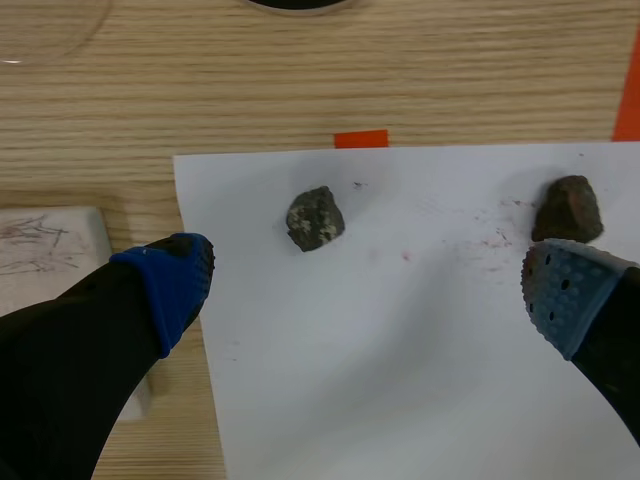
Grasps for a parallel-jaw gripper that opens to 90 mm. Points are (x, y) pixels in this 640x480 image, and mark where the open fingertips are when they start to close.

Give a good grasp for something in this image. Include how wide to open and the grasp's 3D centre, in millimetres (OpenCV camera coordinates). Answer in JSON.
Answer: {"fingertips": [[265, 240], [363, 187]], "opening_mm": 43, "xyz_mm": [-4, -13, 152]}

